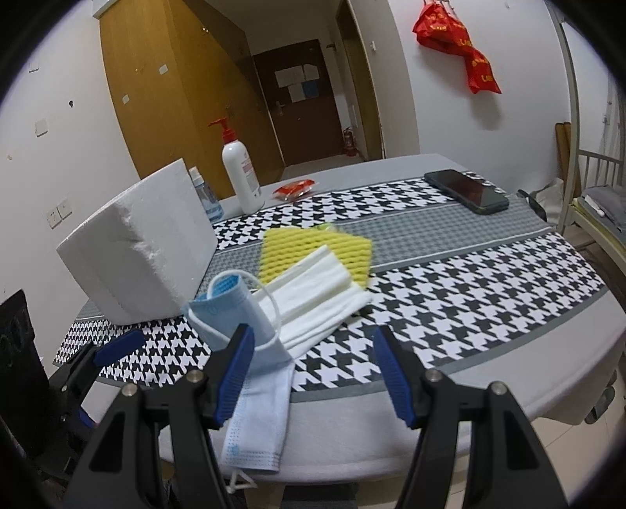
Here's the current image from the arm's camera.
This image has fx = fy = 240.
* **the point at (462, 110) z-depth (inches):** 38.3
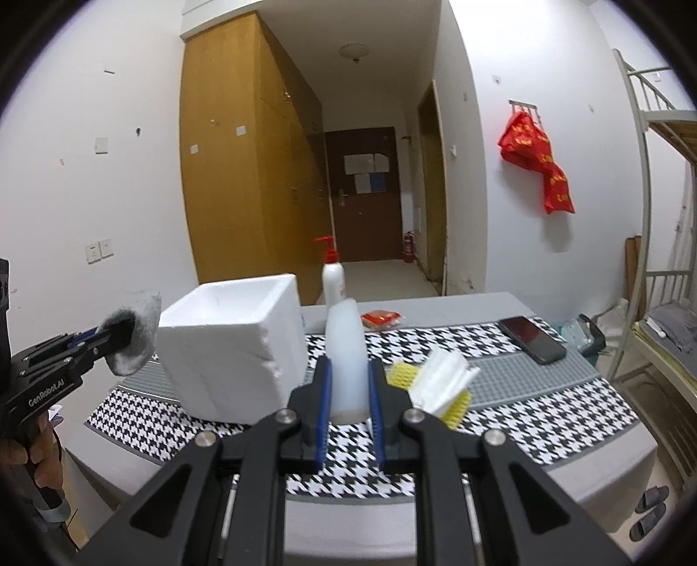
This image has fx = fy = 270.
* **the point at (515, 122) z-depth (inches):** 39.1
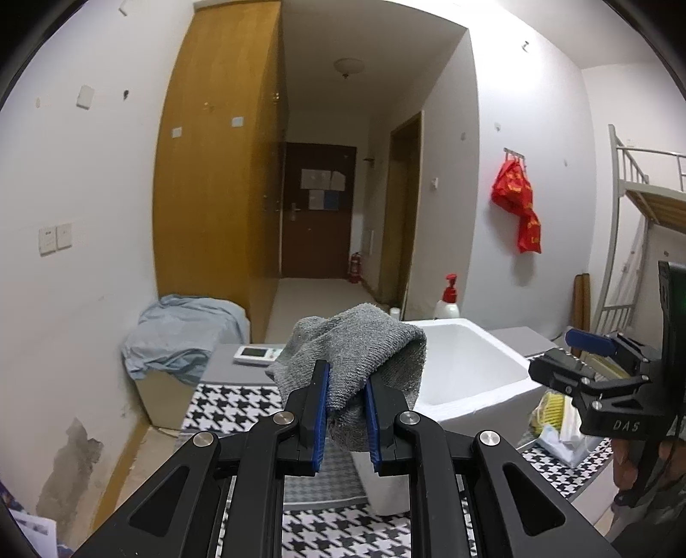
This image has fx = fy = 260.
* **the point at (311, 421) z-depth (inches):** 2.9
